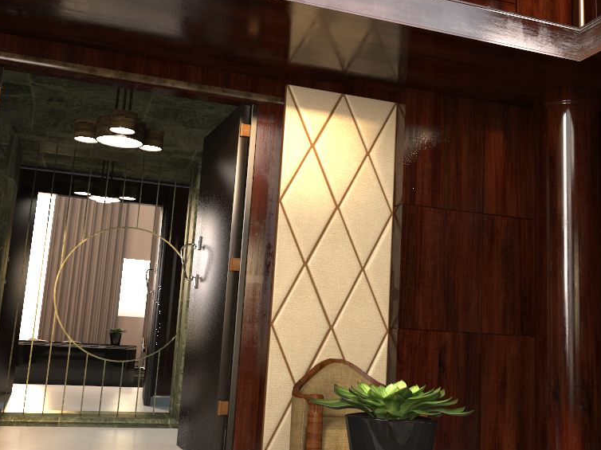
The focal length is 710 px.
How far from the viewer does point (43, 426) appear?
4441 mm

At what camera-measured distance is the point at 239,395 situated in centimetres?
336

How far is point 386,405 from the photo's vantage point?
1.16 m

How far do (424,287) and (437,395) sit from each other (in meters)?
2.39

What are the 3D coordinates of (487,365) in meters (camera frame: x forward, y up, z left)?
(3.52, -0.70, -0.93)

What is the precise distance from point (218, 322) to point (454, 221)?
4.23 feet

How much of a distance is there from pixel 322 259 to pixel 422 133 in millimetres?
832

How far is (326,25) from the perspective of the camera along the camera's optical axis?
2.92m

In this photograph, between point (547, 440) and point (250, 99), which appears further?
point (250, 99)

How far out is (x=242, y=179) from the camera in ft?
11.6

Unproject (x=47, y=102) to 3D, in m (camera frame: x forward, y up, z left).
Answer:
(4.56, 0.79, 1.63)

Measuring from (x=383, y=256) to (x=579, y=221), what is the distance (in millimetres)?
947

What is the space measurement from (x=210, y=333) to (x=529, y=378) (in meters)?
1.63

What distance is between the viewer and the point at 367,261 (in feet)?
11.5

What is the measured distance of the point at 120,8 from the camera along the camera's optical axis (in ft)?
9.49

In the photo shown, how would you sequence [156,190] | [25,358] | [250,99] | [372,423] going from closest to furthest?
[372,423]
[250,99]
[25,358]
[156,190]

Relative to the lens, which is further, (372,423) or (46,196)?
(46,196)

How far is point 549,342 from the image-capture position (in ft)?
10.9

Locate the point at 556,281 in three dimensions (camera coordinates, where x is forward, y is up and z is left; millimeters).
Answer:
(3337, -268, -1216)

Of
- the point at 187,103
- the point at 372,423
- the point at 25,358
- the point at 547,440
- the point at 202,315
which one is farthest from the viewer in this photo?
the point at 25,358

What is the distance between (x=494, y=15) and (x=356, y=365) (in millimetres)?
1728

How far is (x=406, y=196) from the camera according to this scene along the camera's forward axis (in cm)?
350

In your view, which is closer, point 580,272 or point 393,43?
point 393,43
